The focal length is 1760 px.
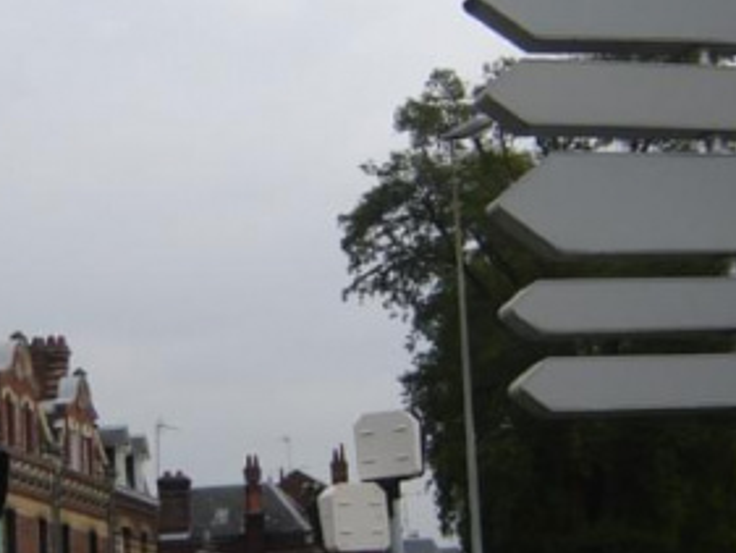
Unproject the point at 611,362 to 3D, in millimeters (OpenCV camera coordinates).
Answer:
(1551, 555, 11506)

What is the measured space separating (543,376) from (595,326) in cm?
48

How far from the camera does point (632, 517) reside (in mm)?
43340

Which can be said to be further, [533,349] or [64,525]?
[64,525]

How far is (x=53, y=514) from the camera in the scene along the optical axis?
177ft

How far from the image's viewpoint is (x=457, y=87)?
47.5 metres

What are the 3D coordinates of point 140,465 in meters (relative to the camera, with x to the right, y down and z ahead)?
(-8.74, 7.26, 67.30)

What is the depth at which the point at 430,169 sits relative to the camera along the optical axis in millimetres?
46405

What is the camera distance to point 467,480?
4224cm

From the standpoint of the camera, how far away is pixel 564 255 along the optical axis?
11.6 metres

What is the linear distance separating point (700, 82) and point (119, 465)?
54.4 m

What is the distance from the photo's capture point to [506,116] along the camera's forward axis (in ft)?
38.0

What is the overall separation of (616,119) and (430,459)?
34.3m

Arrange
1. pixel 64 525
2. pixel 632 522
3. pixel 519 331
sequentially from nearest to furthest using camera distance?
1. pixel 519 331
2. pixel 632 522
3. pixel 64 525

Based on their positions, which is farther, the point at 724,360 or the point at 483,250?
the point at 483,250

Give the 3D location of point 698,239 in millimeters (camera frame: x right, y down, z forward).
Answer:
(2177, -241, 11989)

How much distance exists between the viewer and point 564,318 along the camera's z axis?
11.4m

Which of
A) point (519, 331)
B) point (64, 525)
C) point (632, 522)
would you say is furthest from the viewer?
point (64, 525)

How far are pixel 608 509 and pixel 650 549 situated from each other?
1.65 metres

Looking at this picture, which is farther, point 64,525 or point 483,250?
point 64,525

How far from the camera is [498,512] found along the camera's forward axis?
4340 centimetres

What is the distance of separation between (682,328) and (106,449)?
174 ft

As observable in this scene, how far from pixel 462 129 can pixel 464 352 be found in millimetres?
6993
